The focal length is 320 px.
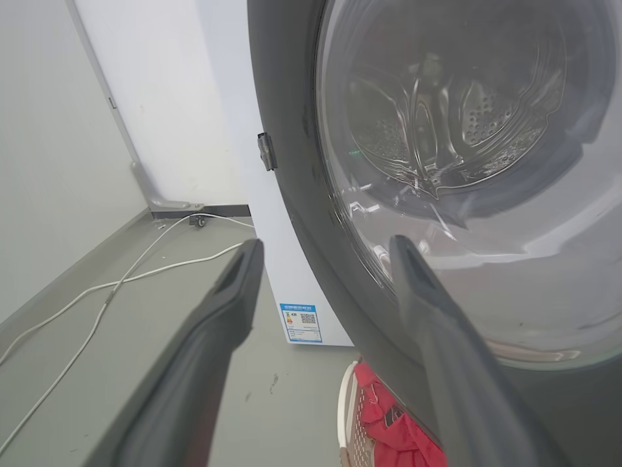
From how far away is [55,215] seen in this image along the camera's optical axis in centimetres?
92.2

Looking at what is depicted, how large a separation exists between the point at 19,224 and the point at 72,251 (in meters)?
0.166

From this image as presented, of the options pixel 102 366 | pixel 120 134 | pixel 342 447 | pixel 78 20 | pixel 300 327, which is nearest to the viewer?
pixel 342 447

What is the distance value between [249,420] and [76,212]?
814mm

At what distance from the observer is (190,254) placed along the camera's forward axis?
1079 mm

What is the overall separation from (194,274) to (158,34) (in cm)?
70.9

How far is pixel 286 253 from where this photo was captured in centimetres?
52.8

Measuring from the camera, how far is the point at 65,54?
920 millimetres

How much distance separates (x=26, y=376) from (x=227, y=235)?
616mm

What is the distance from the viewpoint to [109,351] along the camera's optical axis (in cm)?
78.4

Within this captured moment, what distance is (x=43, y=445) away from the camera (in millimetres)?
612

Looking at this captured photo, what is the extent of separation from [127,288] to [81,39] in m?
0.758

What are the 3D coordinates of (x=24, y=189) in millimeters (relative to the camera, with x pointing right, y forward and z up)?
(-730, 844, 112)

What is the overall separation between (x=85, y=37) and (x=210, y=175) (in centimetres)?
53.7

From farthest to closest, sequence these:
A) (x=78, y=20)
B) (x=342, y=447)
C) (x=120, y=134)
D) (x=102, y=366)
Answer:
(x=120, y=134) > (x=78, y=20) > (x=102, y=366) > (x=342, y=447)

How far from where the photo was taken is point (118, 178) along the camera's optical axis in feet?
3.678

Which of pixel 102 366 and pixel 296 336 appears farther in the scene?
pixel 102 366

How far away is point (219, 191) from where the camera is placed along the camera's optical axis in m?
1.202

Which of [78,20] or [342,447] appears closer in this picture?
[342,447]

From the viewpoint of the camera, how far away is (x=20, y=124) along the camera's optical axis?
2.695 feet

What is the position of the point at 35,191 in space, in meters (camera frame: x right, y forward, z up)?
(-0.724, 0.871, 0.112)

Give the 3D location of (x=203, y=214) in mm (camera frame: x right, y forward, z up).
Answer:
(-408, 1248, 73)

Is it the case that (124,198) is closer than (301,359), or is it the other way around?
(301,359)
